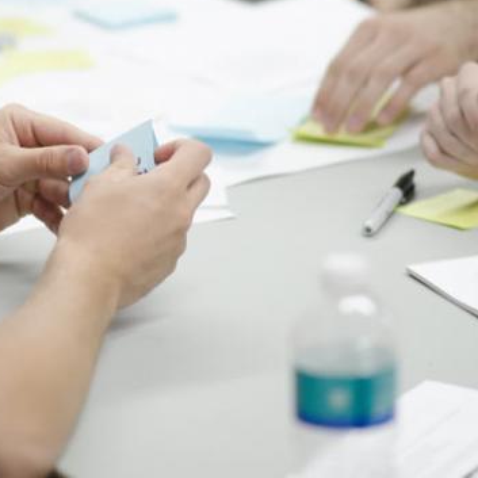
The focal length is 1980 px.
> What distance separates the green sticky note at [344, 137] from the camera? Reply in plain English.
The green sticky note at [344, 137] sits 1.75m from the camera.
